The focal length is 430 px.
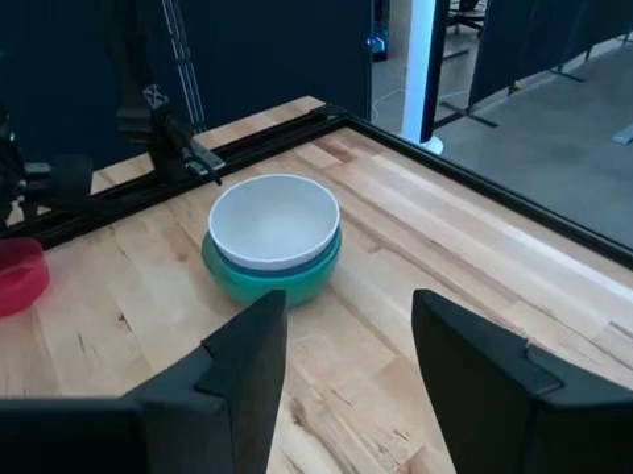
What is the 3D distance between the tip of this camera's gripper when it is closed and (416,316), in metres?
0.01

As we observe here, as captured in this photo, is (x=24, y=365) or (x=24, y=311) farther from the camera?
(x=24, y=311)

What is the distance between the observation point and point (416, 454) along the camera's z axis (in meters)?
0.39

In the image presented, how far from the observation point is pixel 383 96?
113.33 inches

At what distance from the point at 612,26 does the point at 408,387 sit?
390.3 centimetres

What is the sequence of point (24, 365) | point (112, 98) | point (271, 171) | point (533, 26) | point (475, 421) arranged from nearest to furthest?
point (475, 421)
point (24, 365)
point (271, 171)
point (112, 98)
point (533, 26)

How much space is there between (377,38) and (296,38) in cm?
198.9

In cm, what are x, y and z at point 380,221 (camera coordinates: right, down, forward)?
(9.5, -2.3, 64.3)

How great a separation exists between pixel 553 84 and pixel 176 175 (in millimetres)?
3065

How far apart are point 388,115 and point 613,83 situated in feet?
5.37

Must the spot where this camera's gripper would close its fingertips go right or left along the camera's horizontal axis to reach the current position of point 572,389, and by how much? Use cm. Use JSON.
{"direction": "right", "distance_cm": 2.6}

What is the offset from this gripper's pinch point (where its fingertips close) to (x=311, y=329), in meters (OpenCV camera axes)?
(-0.016, 0.090, 0.389)

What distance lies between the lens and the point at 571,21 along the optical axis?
284.5 cm

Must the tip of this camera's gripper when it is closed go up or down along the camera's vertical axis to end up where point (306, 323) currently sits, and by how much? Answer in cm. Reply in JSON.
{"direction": "down", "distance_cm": 8.4}

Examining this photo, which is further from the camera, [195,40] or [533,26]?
[533,26]

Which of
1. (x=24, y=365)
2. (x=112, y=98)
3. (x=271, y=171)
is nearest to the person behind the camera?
(x=24, y=365)

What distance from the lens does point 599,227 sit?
5.931ft

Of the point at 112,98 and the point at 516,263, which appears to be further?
the point at 112,98

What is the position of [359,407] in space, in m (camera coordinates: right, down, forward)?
(0.042, 0.169, 0.423)

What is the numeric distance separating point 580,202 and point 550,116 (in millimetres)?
902

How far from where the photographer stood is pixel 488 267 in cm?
55.9

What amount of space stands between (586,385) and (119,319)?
54.8cm

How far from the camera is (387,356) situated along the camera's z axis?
0.47 meters

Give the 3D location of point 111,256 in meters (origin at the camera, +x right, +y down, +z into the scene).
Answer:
(-0.297, 0.028, 0.615)

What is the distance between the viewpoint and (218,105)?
63.73 inches

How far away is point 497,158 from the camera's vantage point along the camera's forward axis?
225.6 cm

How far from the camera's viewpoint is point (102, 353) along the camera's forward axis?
1.597 ft
